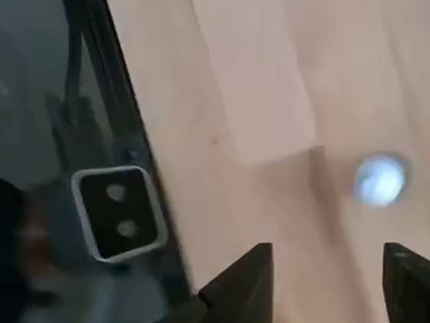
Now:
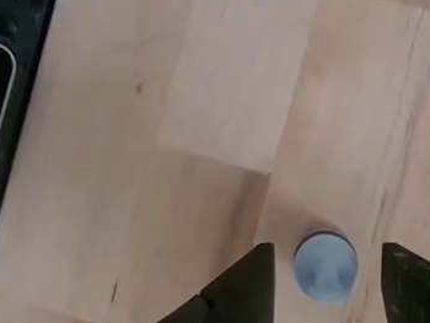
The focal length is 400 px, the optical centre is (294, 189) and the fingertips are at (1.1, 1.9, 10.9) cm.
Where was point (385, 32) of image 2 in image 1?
[342, 3]
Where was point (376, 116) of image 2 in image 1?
[368, 63]
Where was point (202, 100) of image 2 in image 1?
[253, 124]
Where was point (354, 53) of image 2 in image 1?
[329, 32]
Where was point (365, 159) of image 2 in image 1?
[379, 96]
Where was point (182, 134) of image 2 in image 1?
[254, 152]
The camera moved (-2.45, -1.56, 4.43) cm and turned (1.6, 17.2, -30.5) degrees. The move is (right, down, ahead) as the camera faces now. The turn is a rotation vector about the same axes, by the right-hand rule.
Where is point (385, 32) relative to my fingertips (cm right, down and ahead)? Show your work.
Same point in image 1: (342, 3)
Lens distortion: small
Without the rotation = (342, 3) rotated by (-1.6, -17.2, 30.5) degrees = (309, 38)
Disparity in x = 309 − 385 = -76 px
Pixels from centre = 309 − 294 = 15 px
Depth = (focal length × move right − pixels from centre × move ahead) / disparity = (400 × (-2.45) − 15 × 4.43) / (-76) = (-980 − 66.45) / (-76) = -1046.45 / (-76) = 13.8 cm
Right of the camera = (x − centre x) × depth / focal length = (385 − 294) × 13.8 / 400 = 3.1 cm
Down from the camera = (y − centre y) × depth / focal length = (32 − 189) × 13.8 / 400 = -5.4 cm
Offset = (right, down, depth) − fingertips = (3.1, -5.4, 13.8) − (1.1, 1.9, 10.9) = (2.0, -7.3, 2.9) cm
If I closed now, would that point be between the fingertips? no
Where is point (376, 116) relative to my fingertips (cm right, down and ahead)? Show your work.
Same point in image 1: (368, 63)
Lens distortion: small
Without the rotation = (368, 63) rotated by (-1.6, -17.2, 30.5) degrees = (301, 101)
Disparity in x = 301 − 376 = -75 px
Pixels from centre = 301 − 294 = 7 px
Depth = (focal length × move right − pixels from centre × move ahead) / disparity = (400 × (-2.45) − 7 × 4.43) / (-75) = (-980 − 31.01) / (-75) = -1011.01 / (-75) = 13.5 cm
Right of the camera = (x − centre x) × depth / focal length = (376 − 294) × 13.5 / 400 = 2.8 cm
Down from the camera = (y − centre y) × depth / focal length = (116 − 189) × 13.5 / 400 = -2.5 cm
Offset = (right, down, depth) − fingertips = (2.8, -2.5, 13.5) − (1.1, 1.9, 10.9) = (1.7, -4.4, 2.6) cm
If I closed now, would that point be between the fingertips? no
